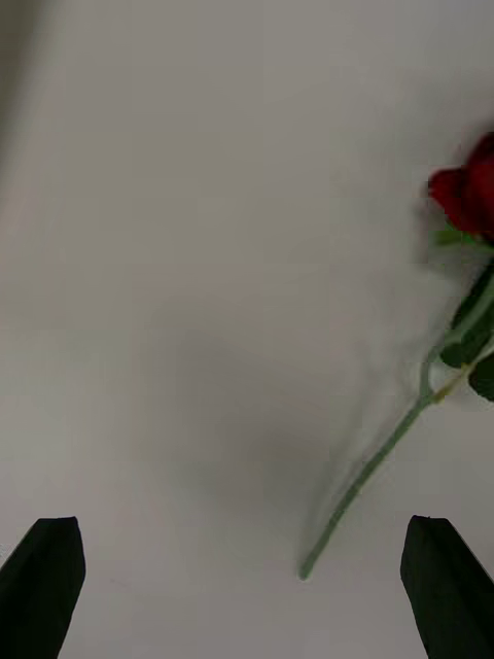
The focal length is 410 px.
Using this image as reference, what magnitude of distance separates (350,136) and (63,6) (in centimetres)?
13.8

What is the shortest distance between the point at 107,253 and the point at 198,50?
0.104m

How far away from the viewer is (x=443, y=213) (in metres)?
0.201

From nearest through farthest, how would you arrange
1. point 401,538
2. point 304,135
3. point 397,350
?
point 304,135 → point 397,350 → point 401,538

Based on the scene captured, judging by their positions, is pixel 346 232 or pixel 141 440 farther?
pixel 141 440

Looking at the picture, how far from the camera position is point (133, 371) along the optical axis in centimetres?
23.3

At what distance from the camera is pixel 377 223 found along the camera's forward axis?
0.203m

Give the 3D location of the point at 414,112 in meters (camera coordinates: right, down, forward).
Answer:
(0.079, -0.101, 0.186)

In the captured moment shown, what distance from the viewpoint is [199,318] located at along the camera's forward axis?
0.221 m

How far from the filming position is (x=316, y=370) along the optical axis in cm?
23.2

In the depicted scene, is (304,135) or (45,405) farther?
(45,405)

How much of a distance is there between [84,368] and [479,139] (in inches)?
9.30

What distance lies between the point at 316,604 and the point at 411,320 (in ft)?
0.750

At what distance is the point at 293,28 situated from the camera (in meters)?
0.175

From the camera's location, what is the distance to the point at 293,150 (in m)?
0.192

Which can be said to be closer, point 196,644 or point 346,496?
point 346,496

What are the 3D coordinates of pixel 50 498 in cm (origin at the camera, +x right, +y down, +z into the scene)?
(-12.9, 11.3, 26.6)

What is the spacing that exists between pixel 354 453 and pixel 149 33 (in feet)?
0.812

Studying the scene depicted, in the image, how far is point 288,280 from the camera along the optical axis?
21.4cm

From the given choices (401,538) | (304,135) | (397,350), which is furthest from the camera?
(401,538)

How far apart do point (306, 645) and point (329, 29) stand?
1.335ft

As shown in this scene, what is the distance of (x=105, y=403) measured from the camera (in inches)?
9.46

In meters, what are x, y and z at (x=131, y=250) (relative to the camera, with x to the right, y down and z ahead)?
(-0.059, -0.041, 0.209)
